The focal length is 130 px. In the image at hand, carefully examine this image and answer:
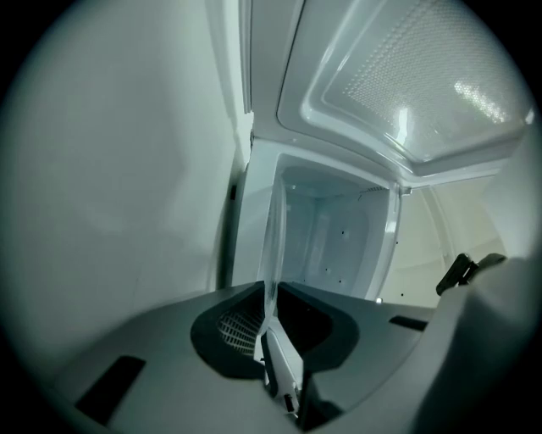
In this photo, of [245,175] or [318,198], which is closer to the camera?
[245,175]

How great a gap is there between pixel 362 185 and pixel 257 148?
0.162 metres

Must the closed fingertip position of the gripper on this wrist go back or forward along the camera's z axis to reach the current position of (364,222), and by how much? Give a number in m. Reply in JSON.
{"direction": "forward", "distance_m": 0.087}

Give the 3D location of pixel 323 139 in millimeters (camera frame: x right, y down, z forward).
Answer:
(46, -70, 99)

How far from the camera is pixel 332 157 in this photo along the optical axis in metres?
0.125

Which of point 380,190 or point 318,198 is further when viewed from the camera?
point 318,198

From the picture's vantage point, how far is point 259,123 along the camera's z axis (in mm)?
94

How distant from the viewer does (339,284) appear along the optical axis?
24.8 cm

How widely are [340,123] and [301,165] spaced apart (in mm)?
72

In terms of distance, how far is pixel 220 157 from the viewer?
9.5 cm

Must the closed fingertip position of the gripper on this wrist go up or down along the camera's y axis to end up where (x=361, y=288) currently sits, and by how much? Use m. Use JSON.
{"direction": "down", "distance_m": 0.062}

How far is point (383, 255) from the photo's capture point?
0.493ft

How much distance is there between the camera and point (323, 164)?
0.132 metres

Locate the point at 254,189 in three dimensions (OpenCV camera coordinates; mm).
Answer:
(-17, -29, 126)

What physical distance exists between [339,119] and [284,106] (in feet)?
0.152

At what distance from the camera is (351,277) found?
207 mm

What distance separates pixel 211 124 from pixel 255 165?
6.5 centimetres

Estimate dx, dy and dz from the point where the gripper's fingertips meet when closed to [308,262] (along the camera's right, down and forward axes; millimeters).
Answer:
(112, 90, 278)

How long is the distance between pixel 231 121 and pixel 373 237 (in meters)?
0.239

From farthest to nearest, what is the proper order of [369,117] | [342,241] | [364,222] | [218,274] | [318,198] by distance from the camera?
1. [318,198]
2. [342,241]
3. [364,222]
4. [218,274]
5. [369,117]

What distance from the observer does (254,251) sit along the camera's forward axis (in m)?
0.128

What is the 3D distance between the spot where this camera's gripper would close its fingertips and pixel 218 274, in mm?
77

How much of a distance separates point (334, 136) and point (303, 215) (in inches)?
12.38

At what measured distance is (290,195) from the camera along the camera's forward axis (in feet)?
1.260

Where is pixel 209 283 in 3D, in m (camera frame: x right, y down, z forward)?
(-0.062, 0.066, 0.113)

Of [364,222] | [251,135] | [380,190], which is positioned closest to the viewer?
[251,135]

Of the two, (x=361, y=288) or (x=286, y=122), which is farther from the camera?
(x=361, y=288)
